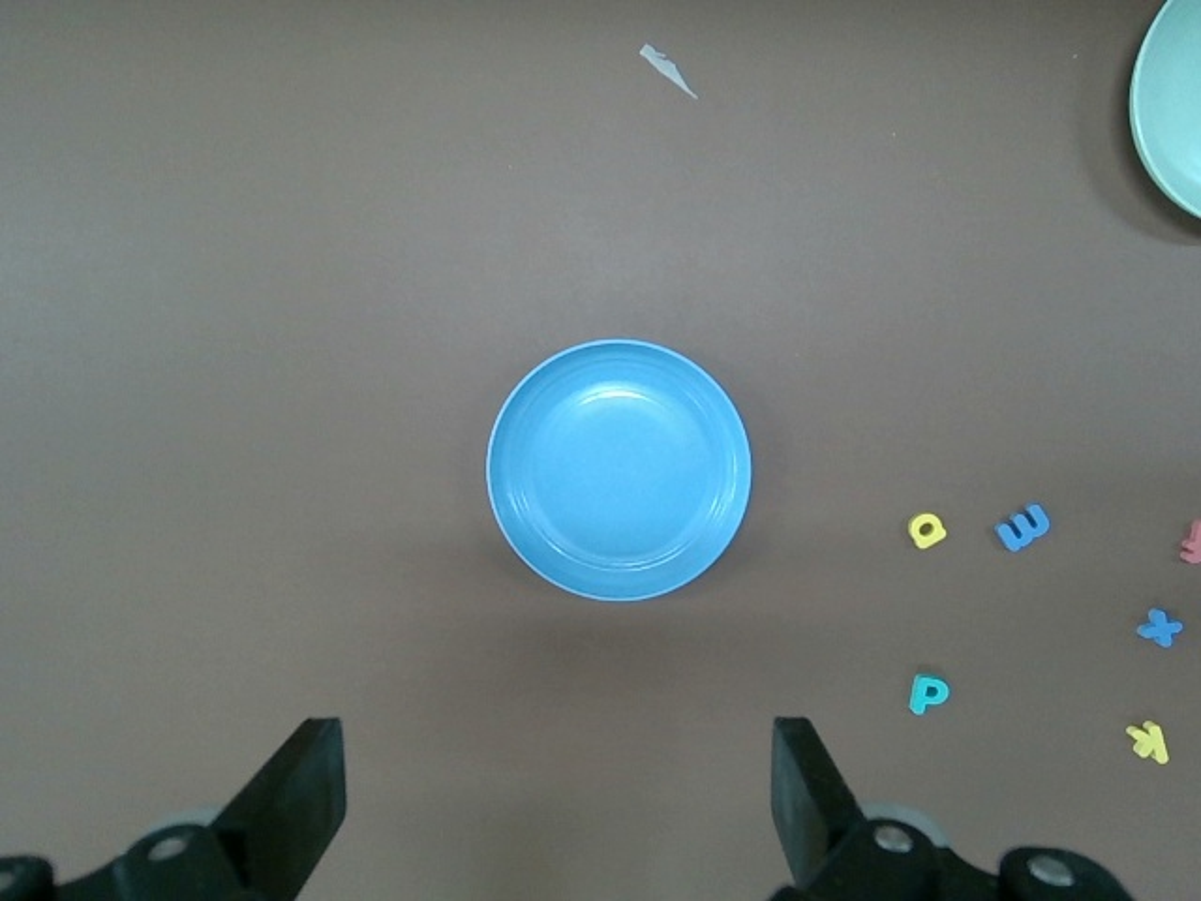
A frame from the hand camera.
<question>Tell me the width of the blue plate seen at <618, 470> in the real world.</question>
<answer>Maybe 0.198 m.</answer>
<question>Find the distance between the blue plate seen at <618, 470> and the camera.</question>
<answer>Close to 0.563 m.</answer>
